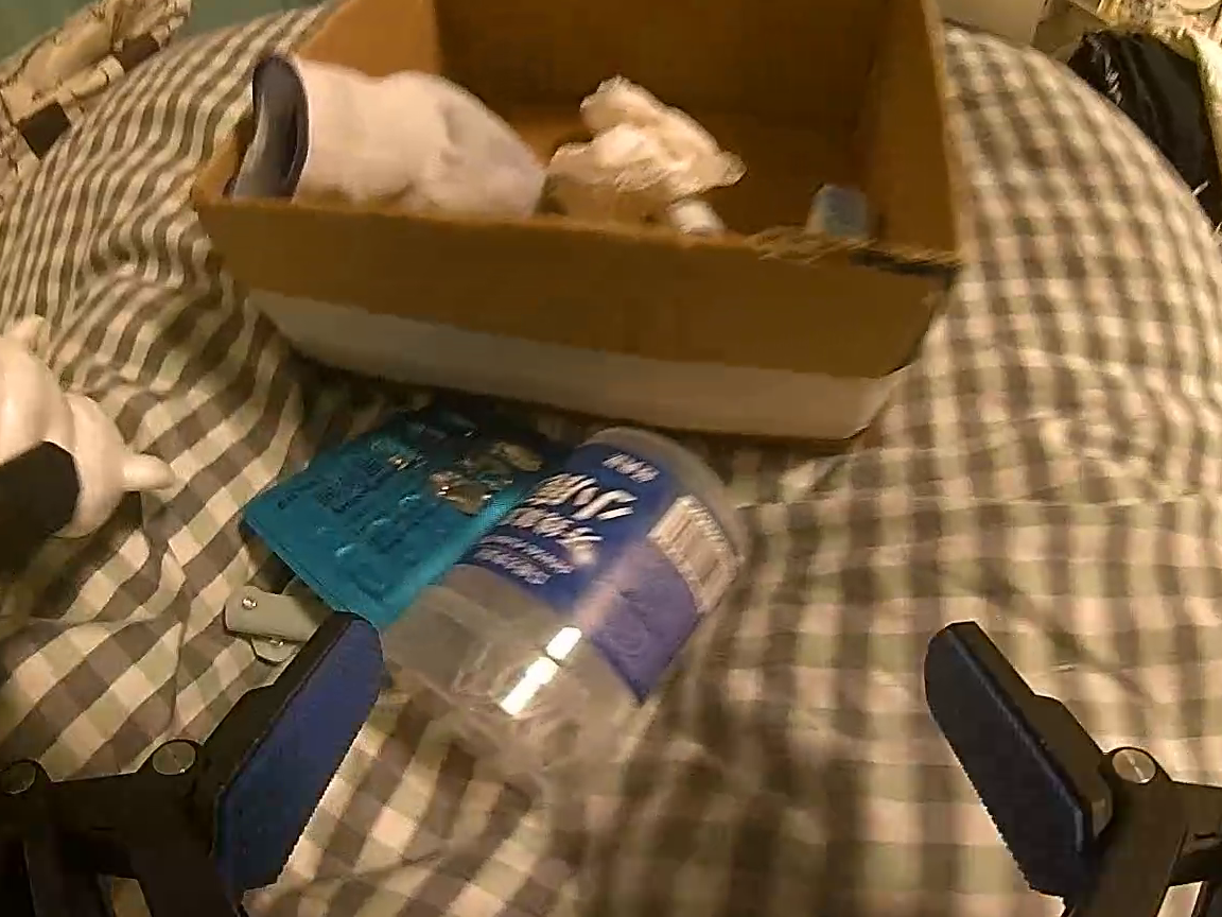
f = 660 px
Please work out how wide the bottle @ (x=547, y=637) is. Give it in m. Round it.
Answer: 0.05 m
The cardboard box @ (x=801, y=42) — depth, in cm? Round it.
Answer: 25 cm
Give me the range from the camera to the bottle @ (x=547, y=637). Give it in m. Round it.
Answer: 0.13 m
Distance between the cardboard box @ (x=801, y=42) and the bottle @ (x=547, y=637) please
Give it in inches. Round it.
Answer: 10 in
